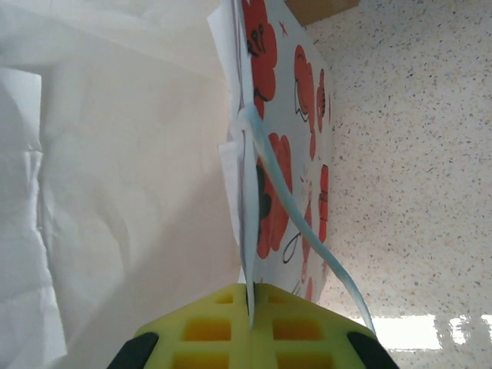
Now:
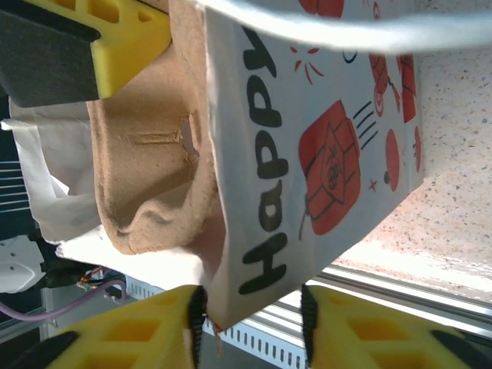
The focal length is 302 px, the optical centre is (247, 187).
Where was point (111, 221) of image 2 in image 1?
moved
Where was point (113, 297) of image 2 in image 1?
out of view
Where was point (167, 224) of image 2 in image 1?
moved
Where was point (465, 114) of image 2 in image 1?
[400, 278]
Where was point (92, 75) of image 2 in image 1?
moved
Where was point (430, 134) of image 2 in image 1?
[378, 296]
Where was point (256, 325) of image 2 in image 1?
out of view
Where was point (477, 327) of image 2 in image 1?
out of view
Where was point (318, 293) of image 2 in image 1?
on the gripper
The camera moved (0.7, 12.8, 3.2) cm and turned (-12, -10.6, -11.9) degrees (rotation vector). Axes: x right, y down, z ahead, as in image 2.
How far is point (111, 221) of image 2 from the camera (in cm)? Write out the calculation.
Match in image 1: it moved, so can't triangulate
Depth by eye ~ 12.1 cm
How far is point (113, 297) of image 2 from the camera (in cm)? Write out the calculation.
Match in image 1: out of view, so can't triangulate
Depth by eye ~ 56.1 cm
